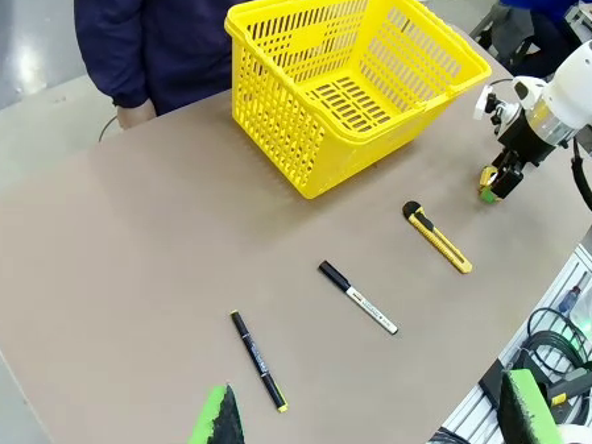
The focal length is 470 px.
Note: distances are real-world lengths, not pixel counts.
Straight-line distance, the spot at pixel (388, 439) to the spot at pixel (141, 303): 345 millimetres.
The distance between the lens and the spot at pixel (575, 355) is 835 millimetres.
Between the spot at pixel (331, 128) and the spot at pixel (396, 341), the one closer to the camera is the spot at pixel (331, 128).
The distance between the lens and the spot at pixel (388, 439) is 540 millimetres.
